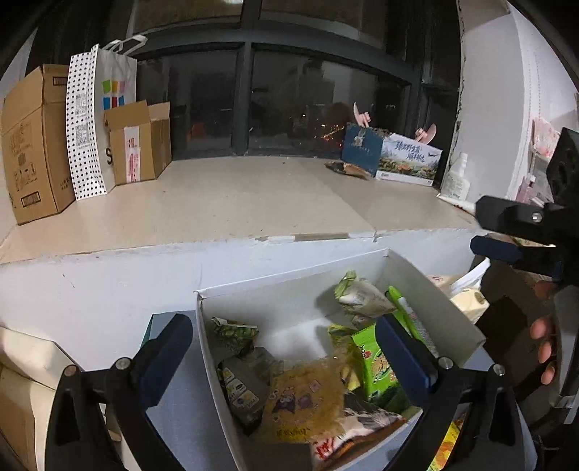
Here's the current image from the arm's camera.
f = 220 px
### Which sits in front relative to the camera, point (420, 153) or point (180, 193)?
Point (180, 193) is the nearer one.

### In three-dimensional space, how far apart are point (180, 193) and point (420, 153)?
28.9 inches or so.

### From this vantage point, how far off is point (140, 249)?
About 9.9 inches from the camera.

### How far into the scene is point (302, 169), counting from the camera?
The camera is 24.1 inches from point (302, 169).

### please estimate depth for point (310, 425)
It's about 5.1 inches away.

